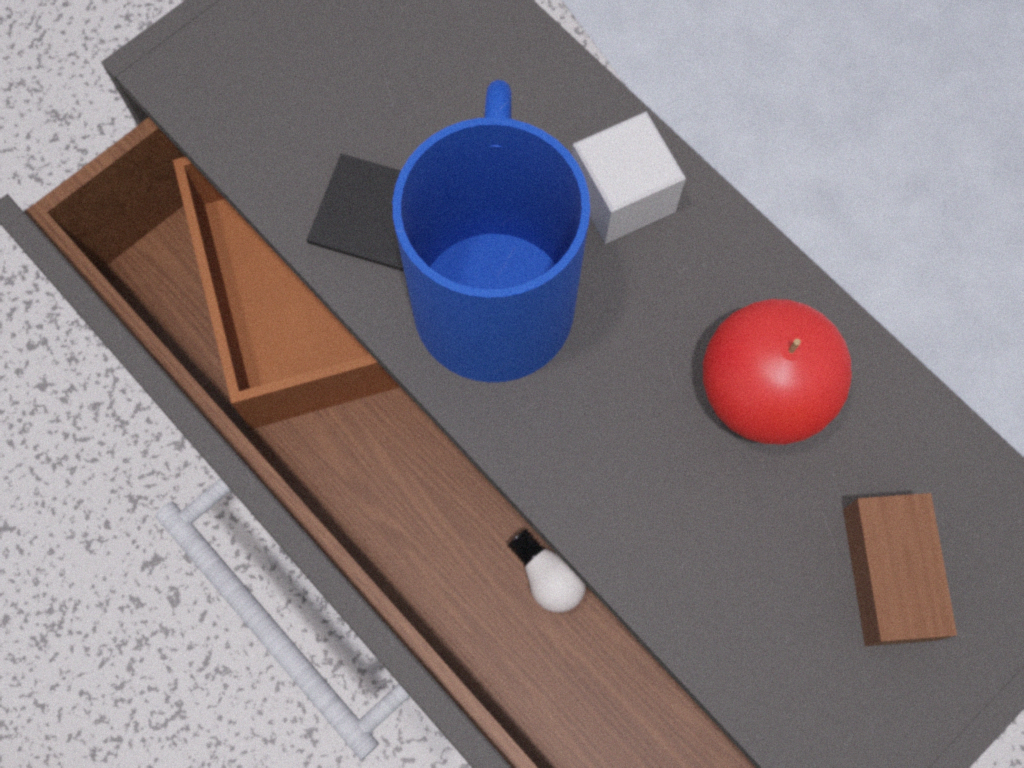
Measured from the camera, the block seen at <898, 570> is 0.480m away.
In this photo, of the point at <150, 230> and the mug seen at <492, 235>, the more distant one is the point at <150, 230>.
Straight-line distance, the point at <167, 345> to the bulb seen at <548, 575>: 0.239m.
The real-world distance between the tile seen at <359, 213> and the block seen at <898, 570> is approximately 0.278m.
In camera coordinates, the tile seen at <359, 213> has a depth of 0.545m.
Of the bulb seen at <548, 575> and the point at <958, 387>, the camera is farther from the point at <958, 387>.
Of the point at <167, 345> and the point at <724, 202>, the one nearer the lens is the point at <724, 202>.
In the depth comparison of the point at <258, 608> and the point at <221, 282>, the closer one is the point at <258, 608>.
